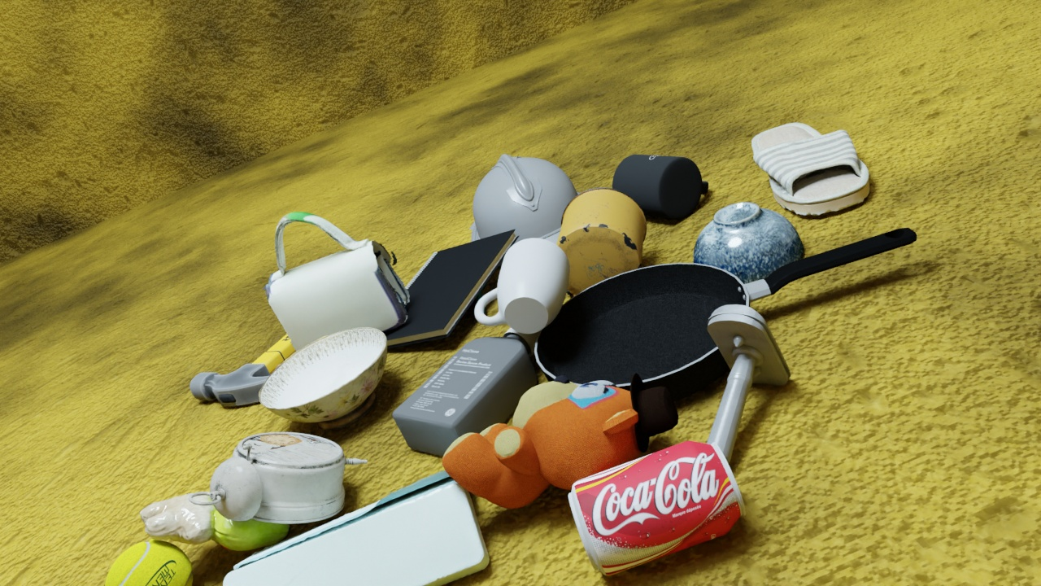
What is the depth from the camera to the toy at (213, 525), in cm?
65.7
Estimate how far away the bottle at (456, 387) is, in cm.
73.2
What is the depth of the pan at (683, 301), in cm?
69.5
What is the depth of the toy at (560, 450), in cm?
57.1
